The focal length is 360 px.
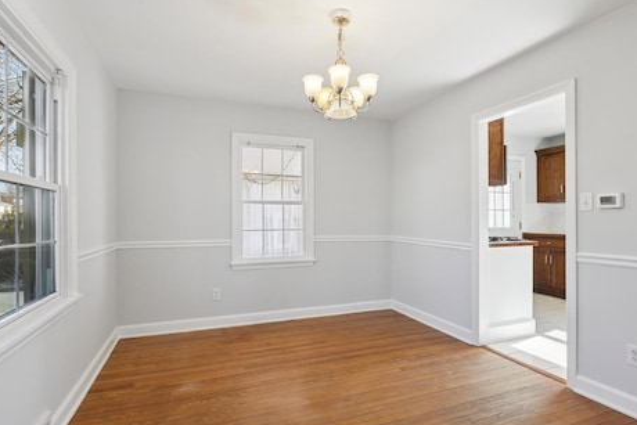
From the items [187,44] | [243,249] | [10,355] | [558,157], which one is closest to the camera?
[10,355]

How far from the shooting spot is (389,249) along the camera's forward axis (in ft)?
15.7

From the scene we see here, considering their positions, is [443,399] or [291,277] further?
[291,277]

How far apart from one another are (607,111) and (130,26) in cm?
323

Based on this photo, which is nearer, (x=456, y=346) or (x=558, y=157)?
(x=456, y=346)

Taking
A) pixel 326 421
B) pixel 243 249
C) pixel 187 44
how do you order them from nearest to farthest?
1. pixel 326 421
2. pixel 187 44
3. pixel 243 249

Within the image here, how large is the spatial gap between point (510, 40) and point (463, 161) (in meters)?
1.15

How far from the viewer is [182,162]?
12.7 feet

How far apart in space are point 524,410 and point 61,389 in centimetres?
278

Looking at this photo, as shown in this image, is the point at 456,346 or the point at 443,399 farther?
the point at 456,346

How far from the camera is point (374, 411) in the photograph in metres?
2.19

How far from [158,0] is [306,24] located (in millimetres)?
922

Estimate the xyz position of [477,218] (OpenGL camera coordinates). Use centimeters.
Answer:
(149, -5, -333)

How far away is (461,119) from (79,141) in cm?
323

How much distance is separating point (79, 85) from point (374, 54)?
2.15m

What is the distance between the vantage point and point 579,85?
246 centimetres

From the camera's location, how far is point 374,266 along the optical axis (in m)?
4.69

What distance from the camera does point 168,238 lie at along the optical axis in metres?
3.82

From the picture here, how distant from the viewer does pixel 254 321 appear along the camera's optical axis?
4.06 m

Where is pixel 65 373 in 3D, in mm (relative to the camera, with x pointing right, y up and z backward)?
(-1494, -953, -2120)

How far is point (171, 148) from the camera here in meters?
3.84

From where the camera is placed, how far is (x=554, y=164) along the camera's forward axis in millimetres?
5736

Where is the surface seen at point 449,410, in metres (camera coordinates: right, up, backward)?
(0.82, -1.24, -2.20)
